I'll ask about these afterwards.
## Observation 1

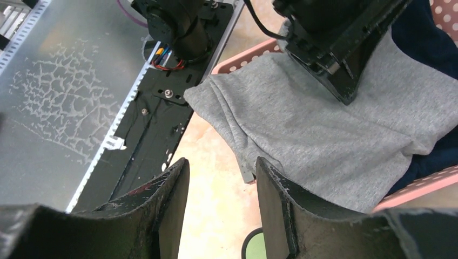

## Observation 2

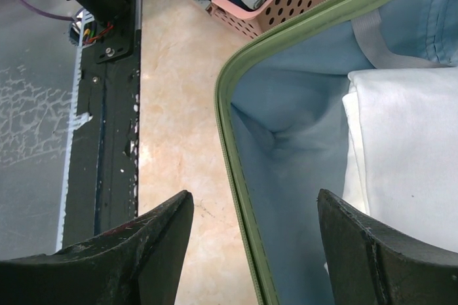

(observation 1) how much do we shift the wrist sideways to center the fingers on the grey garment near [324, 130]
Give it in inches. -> 3.9 in to the right
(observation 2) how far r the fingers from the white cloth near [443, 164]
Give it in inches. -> 5.6 in
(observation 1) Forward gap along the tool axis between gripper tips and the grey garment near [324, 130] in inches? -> 2.8 in
